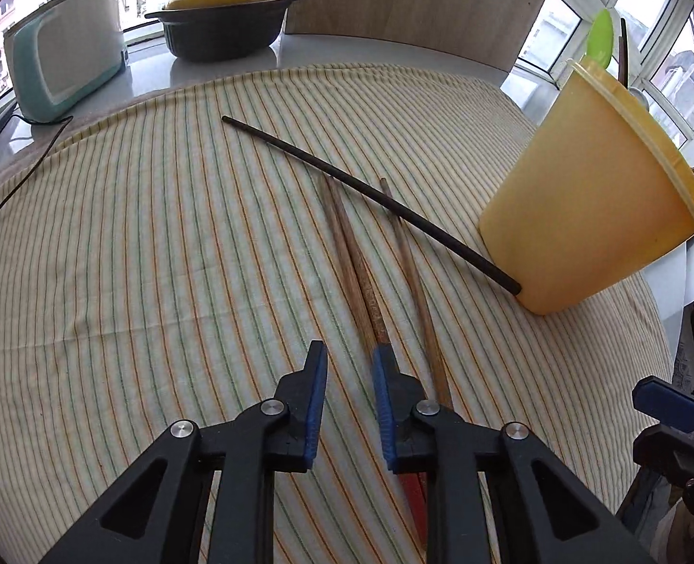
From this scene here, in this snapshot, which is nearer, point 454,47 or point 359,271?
point 359,271

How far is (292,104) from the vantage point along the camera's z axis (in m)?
0.22

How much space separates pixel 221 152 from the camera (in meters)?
0.18

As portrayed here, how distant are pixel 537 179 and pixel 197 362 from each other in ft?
0.64

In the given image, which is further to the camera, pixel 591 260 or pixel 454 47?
pixel 454 47

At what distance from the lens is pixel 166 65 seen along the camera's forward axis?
23.4cm

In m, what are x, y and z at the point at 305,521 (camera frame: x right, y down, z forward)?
(-0.018, 0.105, 0.097)

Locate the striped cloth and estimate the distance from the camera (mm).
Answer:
(154, 242), 138 mm

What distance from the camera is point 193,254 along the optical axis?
0.14 metres

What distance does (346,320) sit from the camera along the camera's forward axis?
0.14 m

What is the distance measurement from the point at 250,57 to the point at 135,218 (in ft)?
0.85

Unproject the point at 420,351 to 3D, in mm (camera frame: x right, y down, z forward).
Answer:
(38, 36, 145)

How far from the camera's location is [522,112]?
34.4 cm

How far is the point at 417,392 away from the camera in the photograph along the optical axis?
8.6 centimetres

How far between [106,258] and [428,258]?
19.1 centimetres

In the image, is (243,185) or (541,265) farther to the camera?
(243,185)

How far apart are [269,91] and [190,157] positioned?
0.350ft

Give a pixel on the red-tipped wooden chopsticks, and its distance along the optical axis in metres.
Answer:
(355, 266), 0.157 metres

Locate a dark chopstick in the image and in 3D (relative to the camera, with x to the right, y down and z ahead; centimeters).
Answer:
(375,194), at (1.7, -5.4, 17.6)

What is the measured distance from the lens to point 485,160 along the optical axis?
241 millimetres
